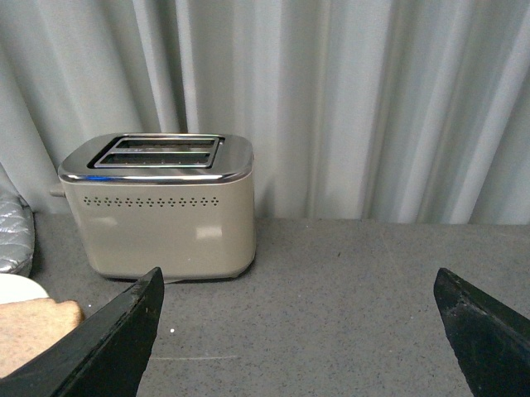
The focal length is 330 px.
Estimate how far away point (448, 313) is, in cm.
9.2
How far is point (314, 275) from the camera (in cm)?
50.5
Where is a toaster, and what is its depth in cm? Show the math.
Location: (164, 200)
Endpoints: (71, 208), (253, 208)
Size in pixels = 253 - 71 = 182 px
Actual size ≈ 23.4 cm
Distance = focal length * actual size / size in pixels = 330 * 23.4 / 182 = 42.4 cm
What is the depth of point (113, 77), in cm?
51.5
